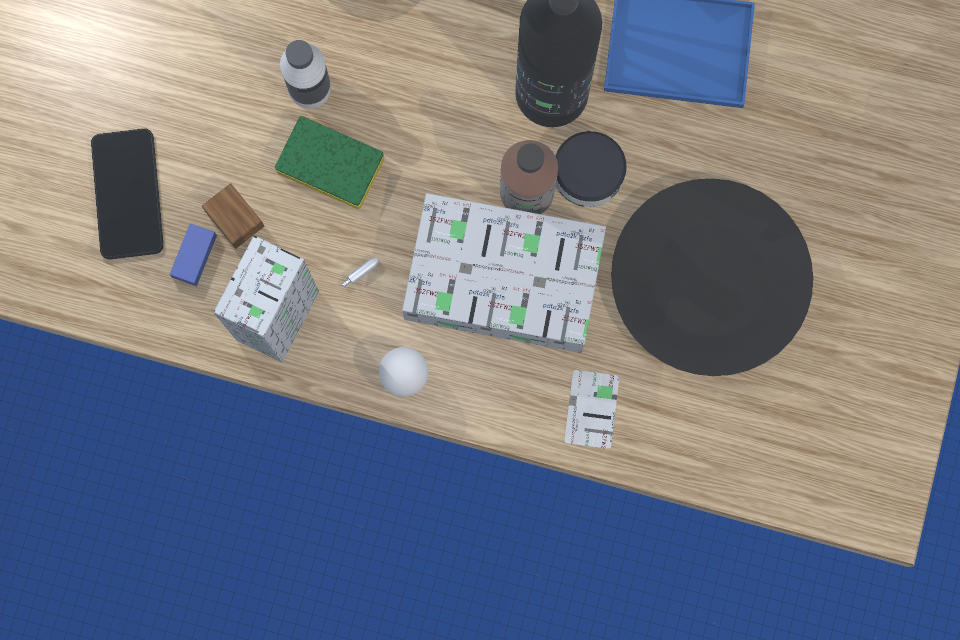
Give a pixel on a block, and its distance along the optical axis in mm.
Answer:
(233, 216), 1982 mm

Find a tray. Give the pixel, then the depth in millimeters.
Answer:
(681, 50), 2045 millimeters

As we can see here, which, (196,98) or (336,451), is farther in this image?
(336,451)

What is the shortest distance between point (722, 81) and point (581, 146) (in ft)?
0.64

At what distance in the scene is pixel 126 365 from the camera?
2.63 metres

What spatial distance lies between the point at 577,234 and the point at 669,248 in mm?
124

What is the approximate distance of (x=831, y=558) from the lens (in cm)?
257.2

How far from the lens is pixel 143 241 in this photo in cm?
199.7

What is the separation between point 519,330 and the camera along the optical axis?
6.319 ft

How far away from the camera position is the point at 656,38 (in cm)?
204.8

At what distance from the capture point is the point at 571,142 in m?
1.99

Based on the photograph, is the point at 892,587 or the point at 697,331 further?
the point at 892,587

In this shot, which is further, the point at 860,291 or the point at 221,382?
the point at 221,382

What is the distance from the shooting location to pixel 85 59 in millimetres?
2047

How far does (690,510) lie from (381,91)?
35.31 inches

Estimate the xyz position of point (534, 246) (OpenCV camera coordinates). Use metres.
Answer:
(0.062, -0.084, 1.944)

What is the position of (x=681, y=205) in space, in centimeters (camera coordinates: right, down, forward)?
(23.6, -13.4, 199.9)

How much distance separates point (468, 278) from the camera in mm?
1937

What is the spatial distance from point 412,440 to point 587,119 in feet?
2.45
